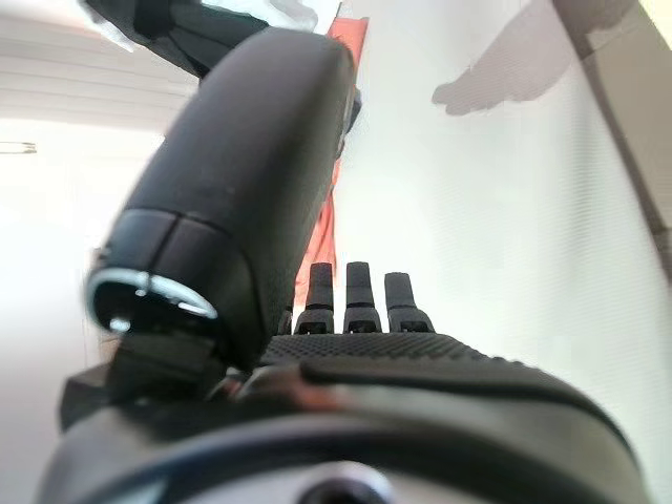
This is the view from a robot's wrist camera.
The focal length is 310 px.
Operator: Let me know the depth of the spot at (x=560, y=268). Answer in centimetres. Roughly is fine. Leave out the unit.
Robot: 33
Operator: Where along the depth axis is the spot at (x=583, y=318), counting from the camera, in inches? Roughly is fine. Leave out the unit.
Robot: 13
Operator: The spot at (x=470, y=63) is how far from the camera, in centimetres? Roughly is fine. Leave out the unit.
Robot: 40
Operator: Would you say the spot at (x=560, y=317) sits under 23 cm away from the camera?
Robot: No
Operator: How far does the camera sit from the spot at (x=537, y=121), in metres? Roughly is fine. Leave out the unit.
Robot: 0.37
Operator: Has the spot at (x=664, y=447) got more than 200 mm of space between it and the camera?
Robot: Yes
